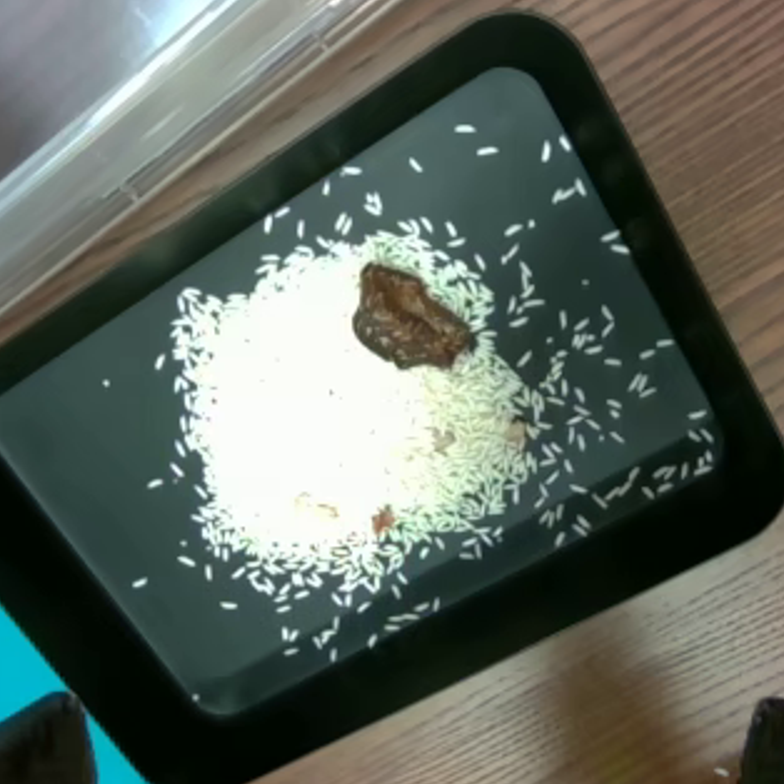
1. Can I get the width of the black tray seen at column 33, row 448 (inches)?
7.7 in
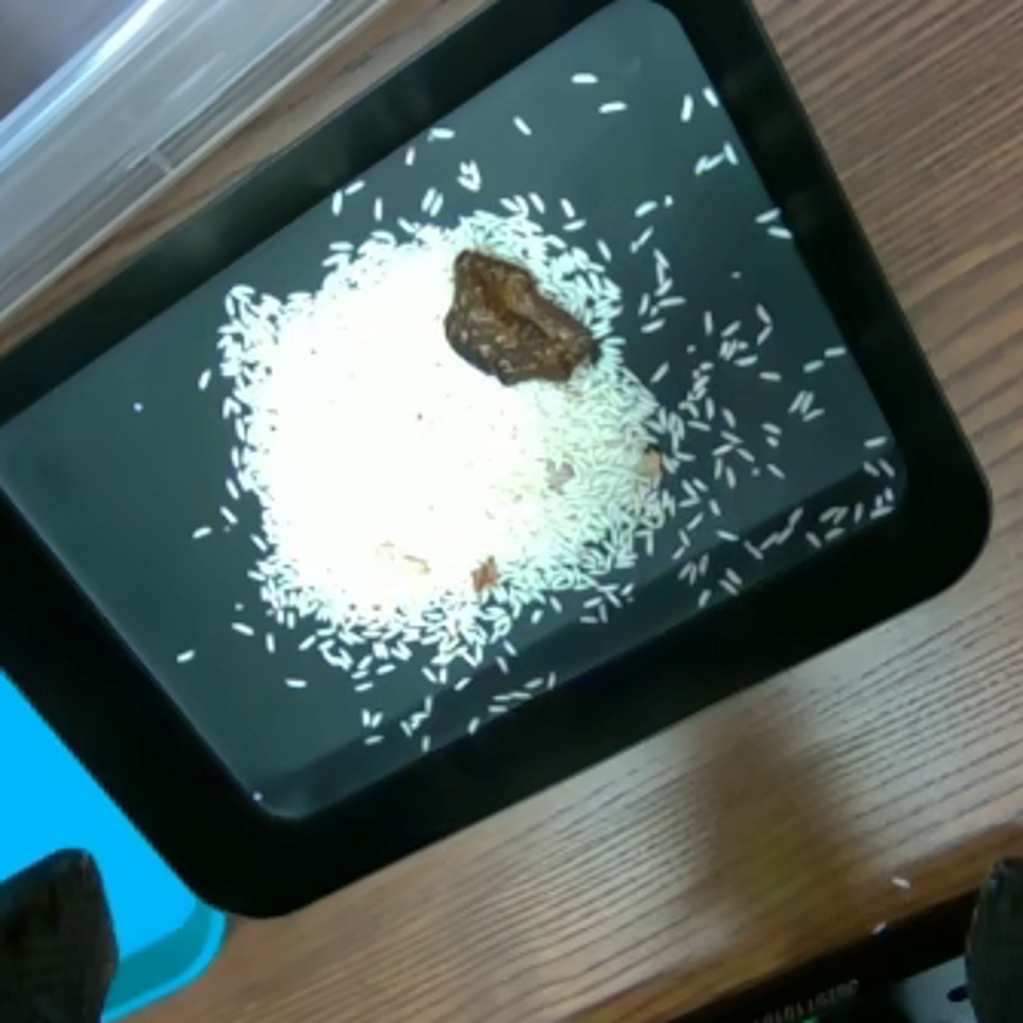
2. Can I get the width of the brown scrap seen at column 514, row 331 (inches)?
1.1 in
